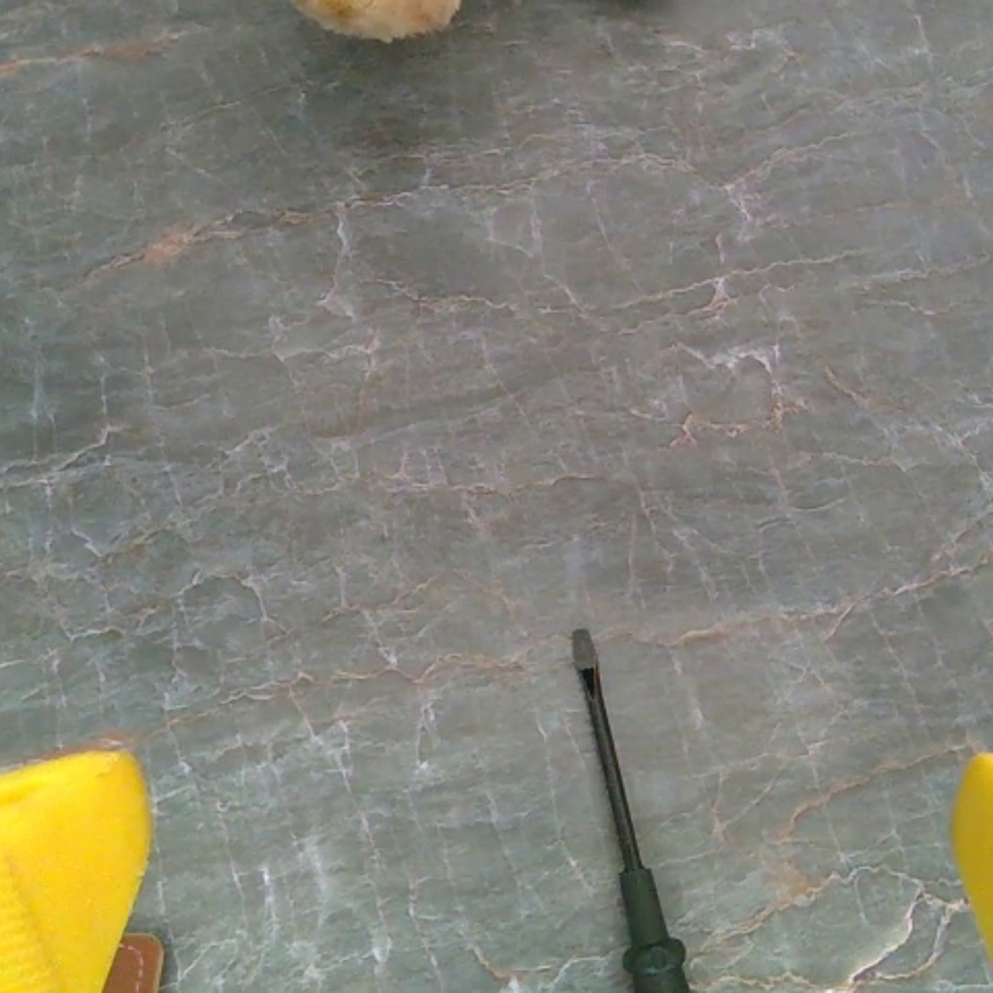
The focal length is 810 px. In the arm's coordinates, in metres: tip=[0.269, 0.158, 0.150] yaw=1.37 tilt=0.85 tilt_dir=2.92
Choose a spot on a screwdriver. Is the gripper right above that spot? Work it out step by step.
Screwdriver: at (617, 818)
Going straight down, the gripper lands at: (544, 813)
Error right in the picture ≈ 0.020 m
Error up in the picture ≈ -0.001 m
Picture right, in the arm's axes = (cos(yaw), sin(yaw)) = (cos(1.37), sin(1.37)) = (0.199, 0.980)
Picture up, in the arm's axes = (-sin(yaw), cos(yaw)) = (-0.980, 0.199)
Move = error right * picture right + error up * picture up = 0.020 * (0.199, 0.980) + (-0.001) * (-0.980, 0.199) = (0.005, 0.019) m
New position = tip + move = (0.269, 0.158) + (0.005, 0.019) = (0.274, 0.177) m
Length of the move = sqrt(0.005^2 + 0.019^2) = 0.01965 m
Lined up (within 0.02 m)? 0.01965 < 0.02, so yes
